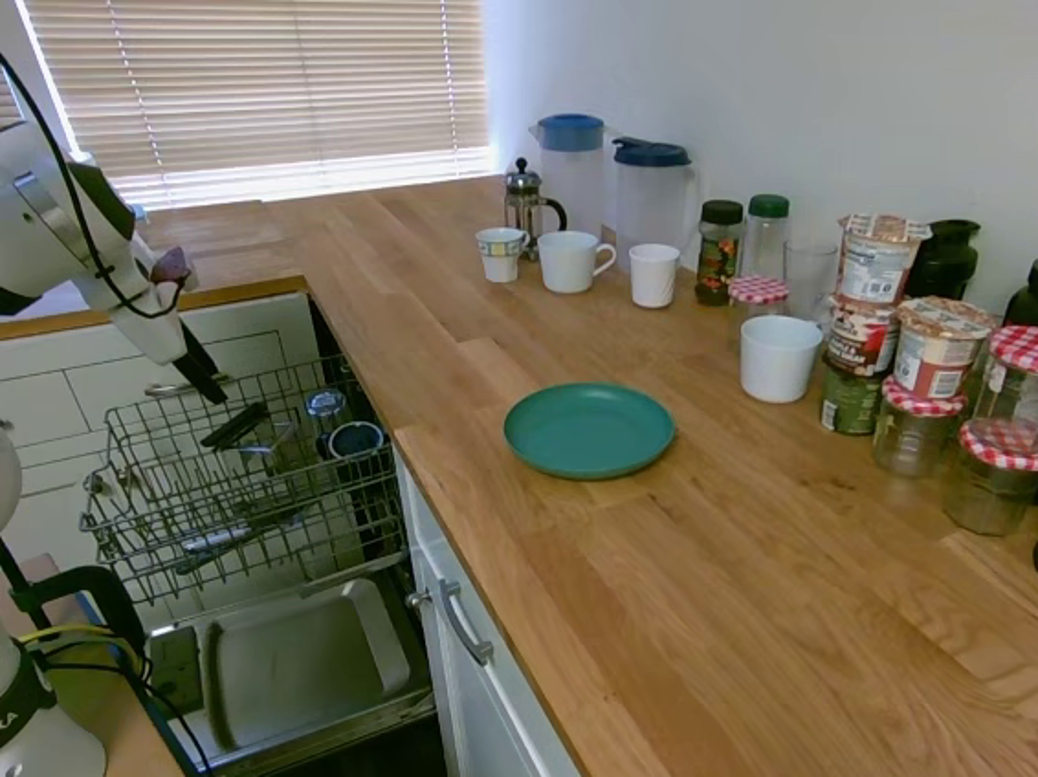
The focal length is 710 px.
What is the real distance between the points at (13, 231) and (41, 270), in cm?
3.9
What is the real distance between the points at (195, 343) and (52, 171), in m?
0.30
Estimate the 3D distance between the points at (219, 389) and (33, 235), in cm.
28.6
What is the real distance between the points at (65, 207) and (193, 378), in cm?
26.0
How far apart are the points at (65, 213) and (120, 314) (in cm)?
13.2
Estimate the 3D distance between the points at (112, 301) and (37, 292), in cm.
7.8
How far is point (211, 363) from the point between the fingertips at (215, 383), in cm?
3.9
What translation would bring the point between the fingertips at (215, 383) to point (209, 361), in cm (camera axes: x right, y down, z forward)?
-1.7, -3.2, 1.7
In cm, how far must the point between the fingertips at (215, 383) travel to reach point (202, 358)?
4.4
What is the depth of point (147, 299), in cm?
79.4
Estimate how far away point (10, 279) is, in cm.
67.5
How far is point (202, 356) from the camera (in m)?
0.97
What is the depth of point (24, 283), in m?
0.69
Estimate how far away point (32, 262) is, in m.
0.68
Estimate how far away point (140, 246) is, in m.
0.83
